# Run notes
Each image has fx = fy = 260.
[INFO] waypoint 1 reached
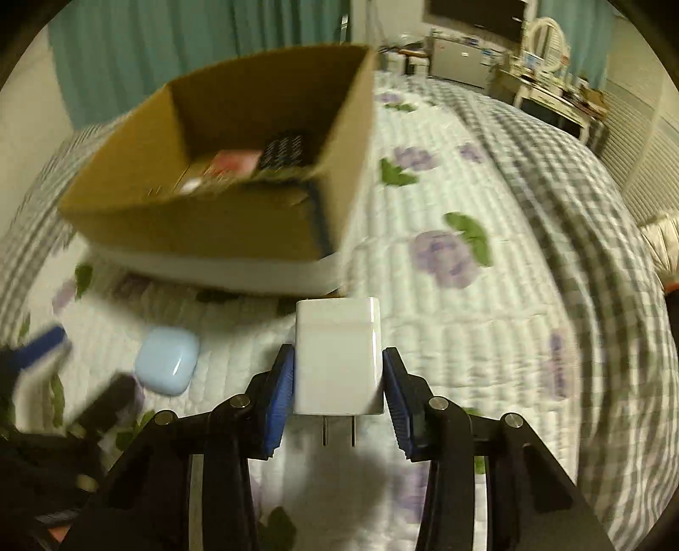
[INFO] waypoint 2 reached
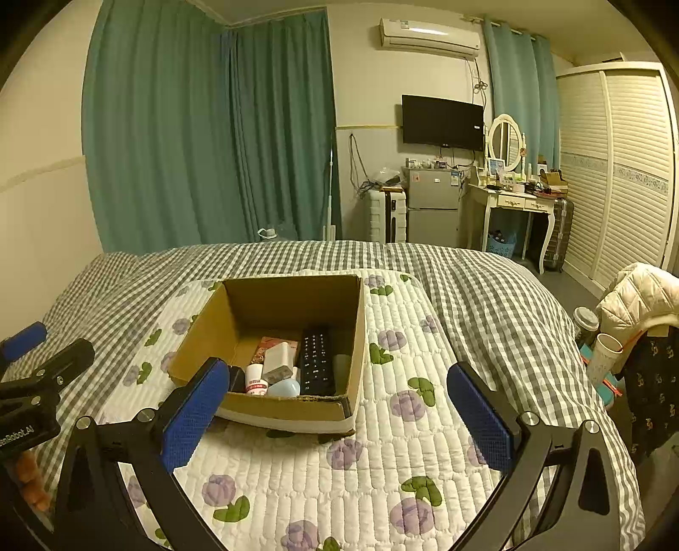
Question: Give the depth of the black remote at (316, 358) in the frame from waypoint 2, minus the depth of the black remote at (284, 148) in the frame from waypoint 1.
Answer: 14 cm

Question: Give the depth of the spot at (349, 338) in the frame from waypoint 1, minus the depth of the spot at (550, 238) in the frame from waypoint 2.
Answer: -159 cm

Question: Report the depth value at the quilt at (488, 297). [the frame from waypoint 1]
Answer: ~15 cm

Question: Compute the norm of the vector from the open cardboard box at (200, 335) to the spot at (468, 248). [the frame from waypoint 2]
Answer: ~230 cm

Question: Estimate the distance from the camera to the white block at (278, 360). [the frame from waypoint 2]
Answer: ~33 cm

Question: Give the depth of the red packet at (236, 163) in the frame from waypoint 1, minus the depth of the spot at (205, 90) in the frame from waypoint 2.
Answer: -115 cm

